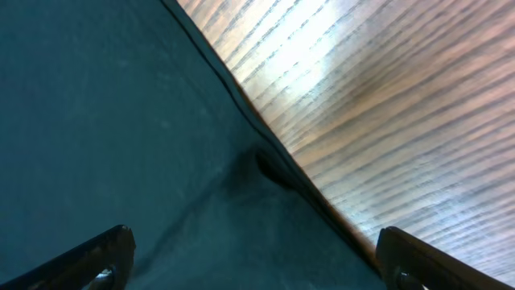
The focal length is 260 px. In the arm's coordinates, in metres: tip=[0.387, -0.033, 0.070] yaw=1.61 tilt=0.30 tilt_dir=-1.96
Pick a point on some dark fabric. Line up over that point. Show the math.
Dark fabric: pixel (140, 149)
Spot straight below the gripper: (288, 164)
Error right in the picture ≈ -0.111 m
Error up in the picture ≈ -0.002 m
Picture right, in the arm's axes = (cos(yaw), sin(yaw)) = (cos(1.61), sin(1.61)) = (-0.039, 0.999)
Picture up, in the arm's axes = (-sin(yaw), cos(yaw)) = (-0.999, -0.039)
Move = error right × picture right + error up × picture up = -0.111 × (-0.039, 0.999) + (-0.002) × (-0.999, -0.039) = (0.006, -0.111) m
Target = tip + move = (0.387, -0.033) + (0.006, -0.111) = (0.393, -0.144) m
Distance to move = √(0.006² + (-0.111)²) = 0.111 m
Lined up before moving (within 0.02 m)? 0.111 ≥ 0.02, so no
